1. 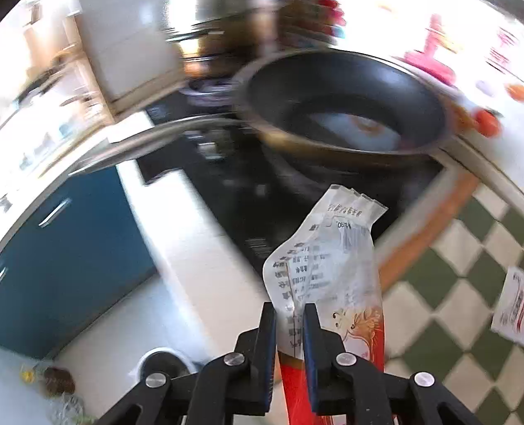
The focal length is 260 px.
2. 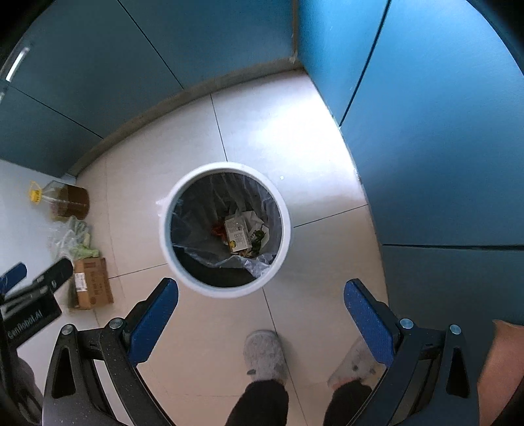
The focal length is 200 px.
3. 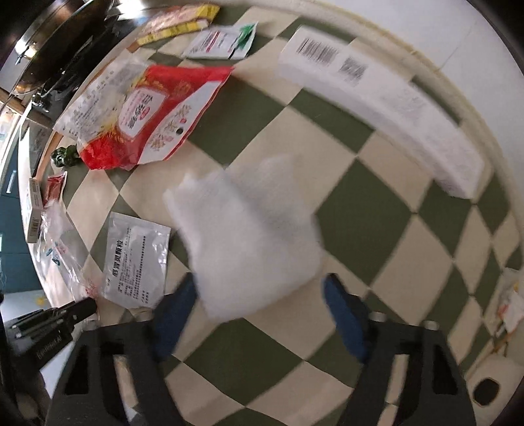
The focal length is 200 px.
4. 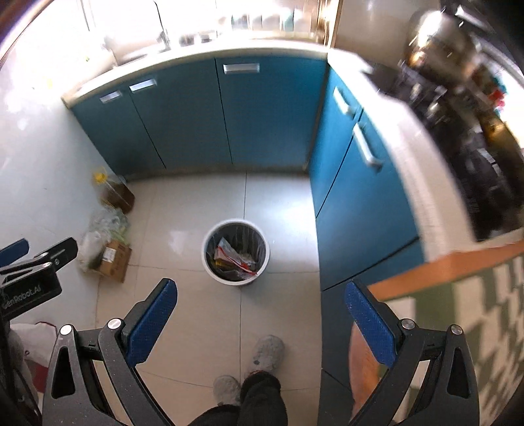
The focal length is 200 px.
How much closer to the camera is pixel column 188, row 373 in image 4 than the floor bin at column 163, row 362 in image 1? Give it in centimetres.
11.3cm
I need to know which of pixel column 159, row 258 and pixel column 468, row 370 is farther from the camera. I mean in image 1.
Pixel column 159, row 258
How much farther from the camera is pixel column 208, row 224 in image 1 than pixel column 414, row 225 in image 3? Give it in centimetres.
25.6cm
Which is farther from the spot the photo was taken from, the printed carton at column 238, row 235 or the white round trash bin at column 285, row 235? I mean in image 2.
The printed carton
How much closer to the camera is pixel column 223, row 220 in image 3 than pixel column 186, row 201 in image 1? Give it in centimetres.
28.7cm
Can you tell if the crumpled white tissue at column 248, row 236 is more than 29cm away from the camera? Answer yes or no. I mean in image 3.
No
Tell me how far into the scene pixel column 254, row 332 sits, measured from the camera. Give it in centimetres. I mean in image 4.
82.3cm
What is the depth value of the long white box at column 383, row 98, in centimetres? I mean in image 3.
10.5cm
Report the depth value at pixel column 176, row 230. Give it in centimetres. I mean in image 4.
104.8cm
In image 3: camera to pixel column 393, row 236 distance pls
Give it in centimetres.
13.0cm
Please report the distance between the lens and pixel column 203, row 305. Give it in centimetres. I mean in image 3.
14.0cm
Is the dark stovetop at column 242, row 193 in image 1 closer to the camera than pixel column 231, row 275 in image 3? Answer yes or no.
No
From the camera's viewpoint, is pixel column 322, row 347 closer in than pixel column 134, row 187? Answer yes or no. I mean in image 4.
Yes
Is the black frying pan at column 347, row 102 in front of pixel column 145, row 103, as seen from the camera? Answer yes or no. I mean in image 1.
Yes
